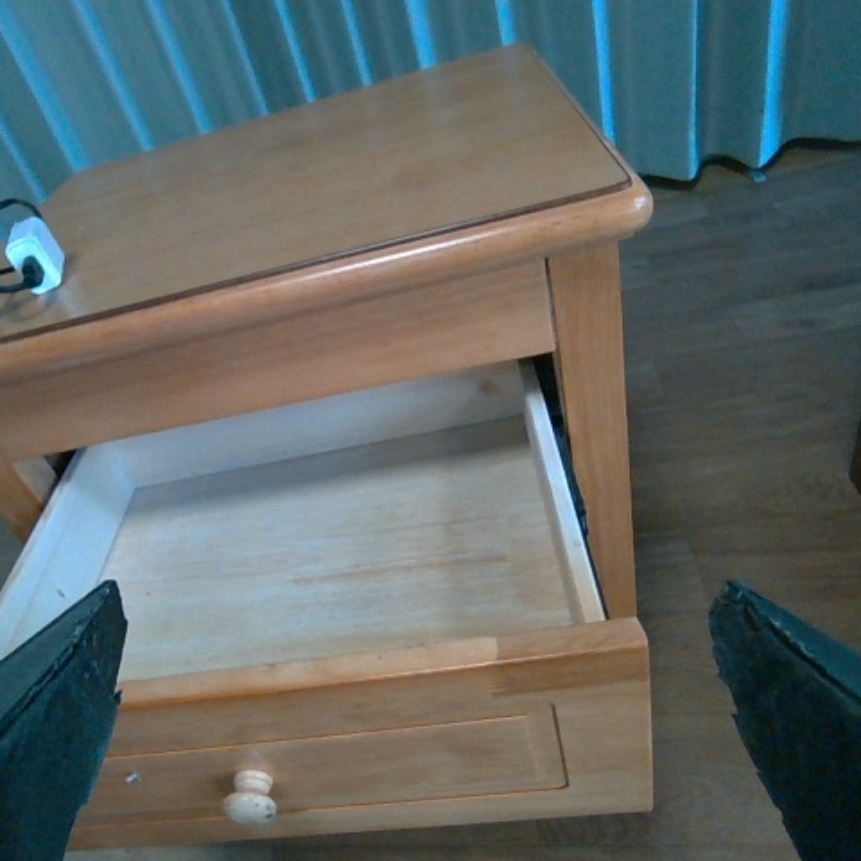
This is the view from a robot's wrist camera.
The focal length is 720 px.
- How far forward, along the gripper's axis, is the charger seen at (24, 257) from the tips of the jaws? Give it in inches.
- About 14.7 in, forward only.
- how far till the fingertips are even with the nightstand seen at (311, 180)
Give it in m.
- It's 0.441 m.
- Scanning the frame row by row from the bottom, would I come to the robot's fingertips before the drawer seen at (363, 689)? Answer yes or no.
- No.
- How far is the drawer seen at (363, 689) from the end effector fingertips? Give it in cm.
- Something like 20.4 cm.
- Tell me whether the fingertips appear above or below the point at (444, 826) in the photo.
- The fingertips appear above the point at (444, 826) in the photo.
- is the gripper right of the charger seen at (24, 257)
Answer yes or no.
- Yes.
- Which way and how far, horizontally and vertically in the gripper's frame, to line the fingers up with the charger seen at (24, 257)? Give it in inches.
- You'd move 8.4 in to the left and 2.2 in down.
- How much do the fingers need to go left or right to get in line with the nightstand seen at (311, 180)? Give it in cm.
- I'd say 3.4 cm to the left.
